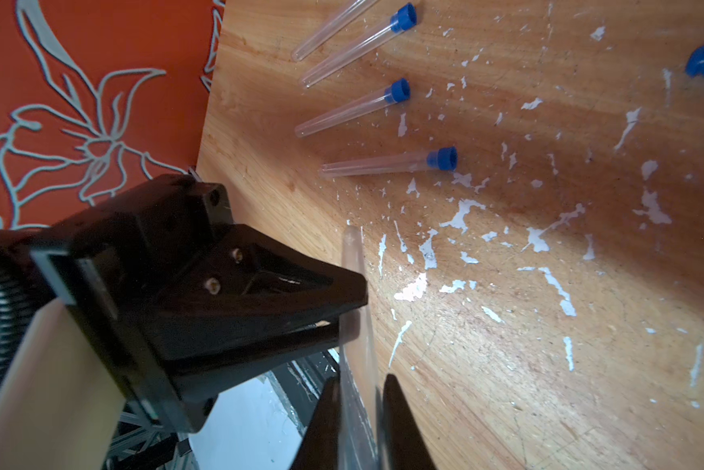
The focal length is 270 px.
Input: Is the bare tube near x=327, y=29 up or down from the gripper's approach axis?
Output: Up.
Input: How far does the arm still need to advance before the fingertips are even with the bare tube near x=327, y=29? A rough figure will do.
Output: 12 in.
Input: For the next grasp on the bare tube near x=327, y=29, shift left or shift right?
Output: Left.
